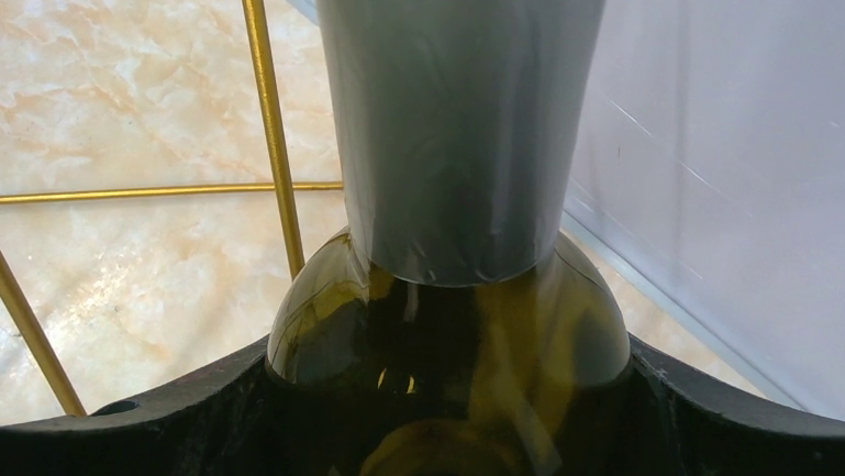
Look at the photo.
finger-to-bottle at (447, 364) gap - 7.1 cm
